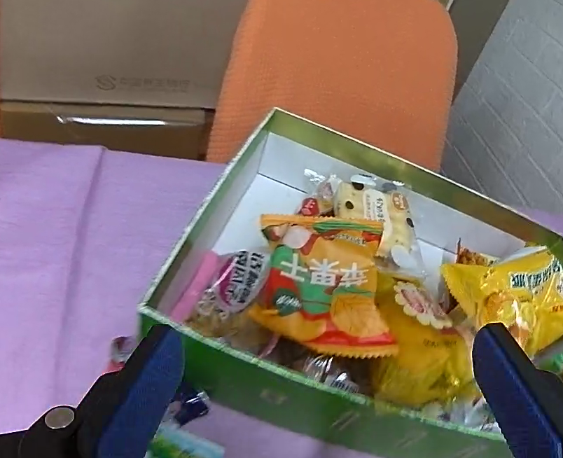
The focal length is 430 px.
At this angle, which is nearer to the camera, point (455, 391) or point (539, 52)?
point (455, 391)

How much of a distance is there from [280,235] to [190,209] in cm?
11.2

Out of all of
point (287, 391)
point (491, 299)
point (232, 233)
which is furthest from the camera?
point (232, 233)

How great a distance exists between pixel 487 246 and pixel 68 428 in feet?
1.193

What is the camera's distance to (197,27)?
2.005 ft

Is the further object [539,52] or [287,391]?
[539,52]

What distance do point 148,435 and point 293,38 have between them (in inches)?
21.77

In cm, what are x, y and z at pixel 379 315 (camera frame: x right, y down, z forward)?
(4.7, 4.2, 20.3)

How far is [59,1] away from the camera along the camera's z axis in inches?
20.56

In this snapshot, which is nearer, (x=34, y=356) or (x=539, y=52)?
(x=34, y=356)

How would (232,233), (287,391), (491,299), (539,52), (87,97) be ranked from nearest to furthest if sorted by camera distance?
(287,391)
(491,299)
(232,233)
(87,97)
(539,52)

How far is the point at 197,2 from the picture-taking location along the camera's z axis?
582mm

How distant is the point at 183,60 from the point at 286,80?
19.1 centimetres

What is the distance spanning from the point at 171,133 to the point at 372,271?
0.542 metres

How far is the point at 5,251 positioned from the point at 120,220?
9.0cm

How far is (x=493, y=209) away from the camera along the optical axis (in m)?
0.330

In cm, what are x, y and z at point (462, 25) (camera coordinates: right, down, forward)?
(42.3, -48.8, 88.5)

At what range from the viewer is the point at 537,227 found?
1.067 ft

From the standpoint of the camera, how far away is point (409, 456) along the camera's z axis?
0.706ft

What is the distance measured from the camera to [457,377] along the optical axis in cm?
19.9

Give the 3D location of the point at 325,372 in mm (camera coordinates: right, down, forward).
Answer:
(20, 70, 200)

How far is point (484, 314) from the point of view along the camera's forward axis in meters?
0.248

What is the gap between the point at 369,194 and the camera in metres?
0.319
